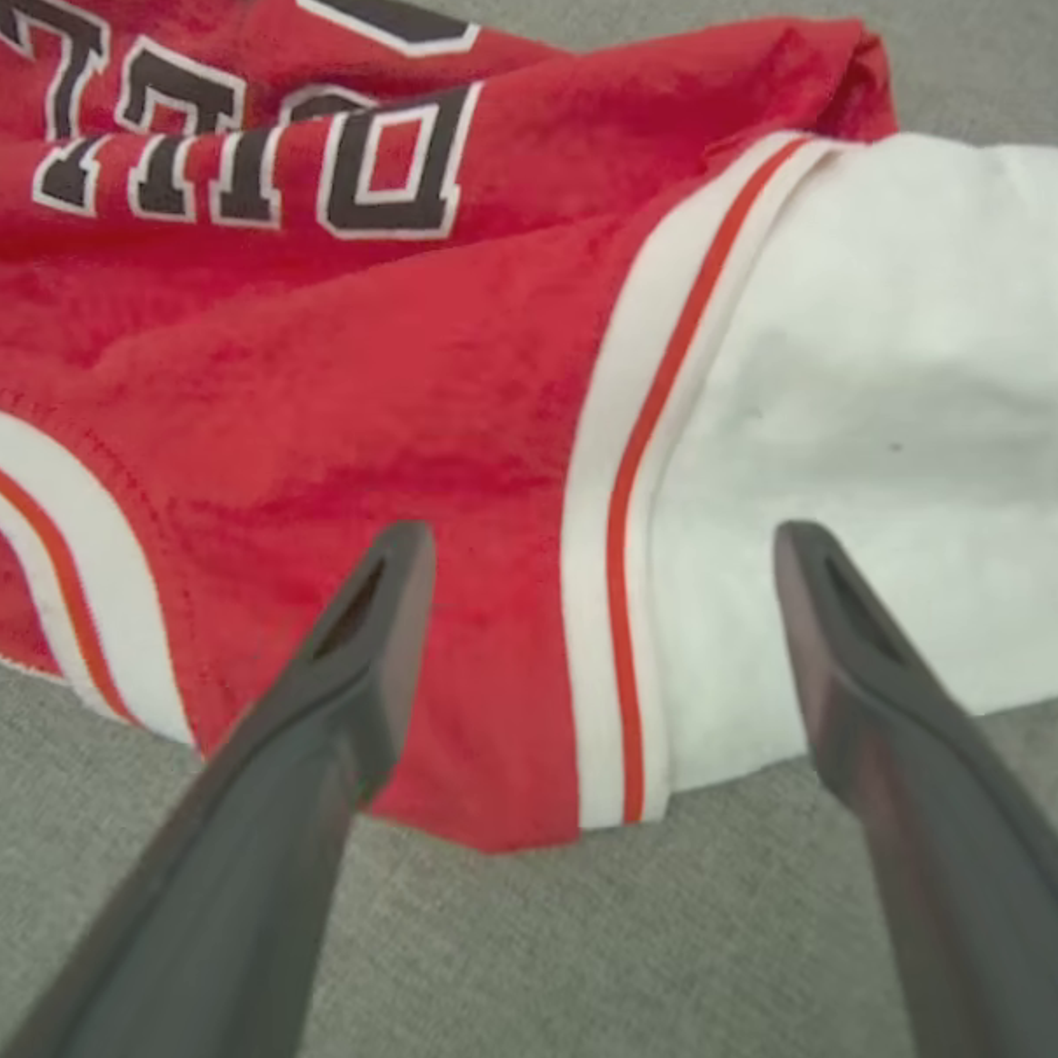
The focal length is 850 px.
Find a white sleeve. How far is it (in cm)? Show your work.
Pixel: (969, 362)
Opposite edges: (848, 148), (990, 711)
Span in the image = √((990 − 848)² + (711 − 148)²) = 581 px
Actual span ≈ 10.9 cm
Distance from the camera = focal length × actual span / span in the image = 850 × 10.9 / 581 = 15.9 cm
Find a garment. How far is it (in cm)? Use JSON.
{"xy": [69, 263], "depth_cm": 17.8}
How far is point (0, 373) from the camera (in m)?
0.17
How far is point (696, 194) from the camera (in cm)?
15.6
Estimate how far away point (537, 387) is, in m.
0.16
